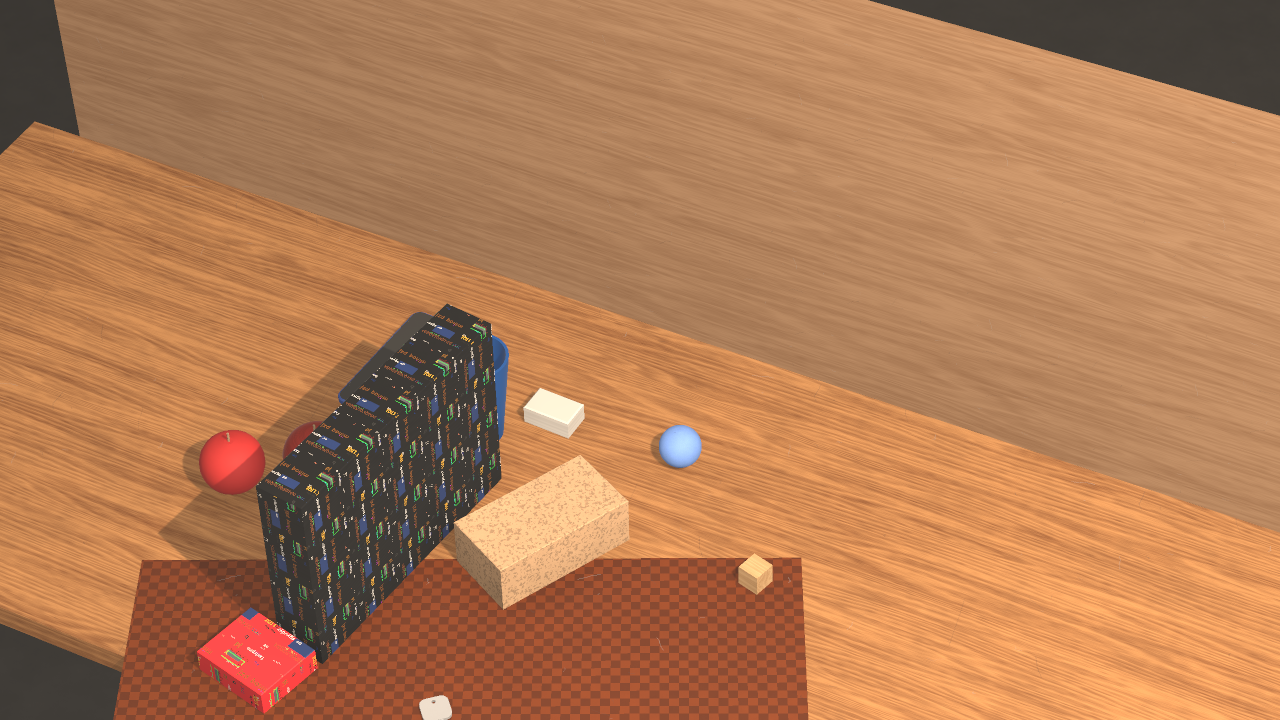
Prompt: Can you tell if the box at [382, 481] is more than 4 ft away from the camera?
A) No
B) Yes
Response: B) Yes

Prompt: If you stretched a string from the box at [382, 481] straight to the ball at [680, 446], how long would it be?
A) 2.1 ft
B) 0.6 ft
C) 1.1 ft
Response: C) 1.1 ft

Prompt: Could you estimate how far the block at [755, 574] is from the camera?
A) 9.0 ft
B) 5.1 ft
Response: A) 9.0 ft

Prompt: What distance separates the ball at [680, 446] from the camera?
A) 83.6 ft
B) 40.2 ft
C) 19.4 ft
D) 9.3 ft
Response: D) 9.3 ft

